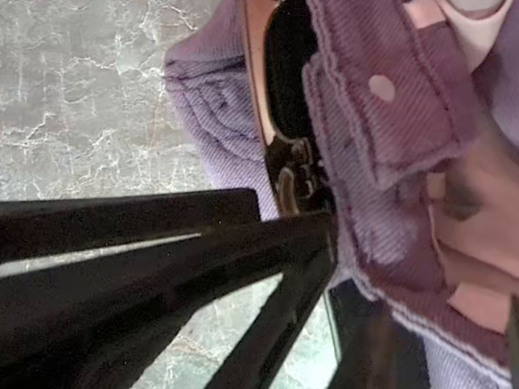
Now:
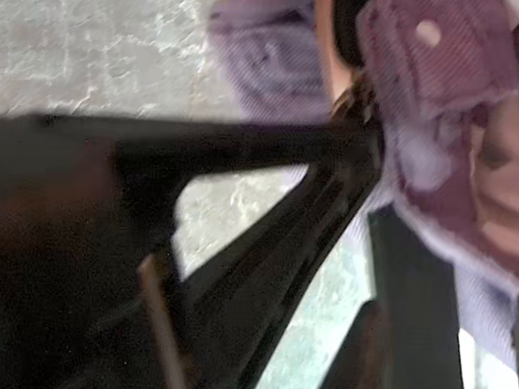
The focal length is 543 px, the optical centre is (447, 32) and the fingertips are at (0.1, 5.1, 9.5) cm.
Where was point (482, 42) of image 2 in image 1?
[440, 93]
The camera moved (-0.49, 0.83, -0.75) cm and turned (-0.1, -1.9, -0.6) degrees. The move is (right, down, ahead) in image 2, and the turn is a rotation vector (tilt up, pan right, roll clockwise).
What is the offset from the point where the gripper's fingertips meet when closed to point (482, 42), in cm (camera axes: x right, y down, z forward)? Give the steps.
Match in image 1: (440, 93)
Lens distortion: small, but non-square pixels can throw off triangulation
Depth ≈ 16.0 cm
Right of the camera = (x − centre x) × depth / focal length = (482 − 447) × 16.0 / 543 = 1.0 cm
Down from the camera = (y − centre y) × depth / focal length = (42 − 32) × 16.0 / 543 = 0.3 cm
Offset = (right, down, depth) − fingertips = (1.0, 0.3, 16.0) − (0.1, 5.1, 9.5) = (0.9, -4.8, 6.5) cm
Between the fingers? no
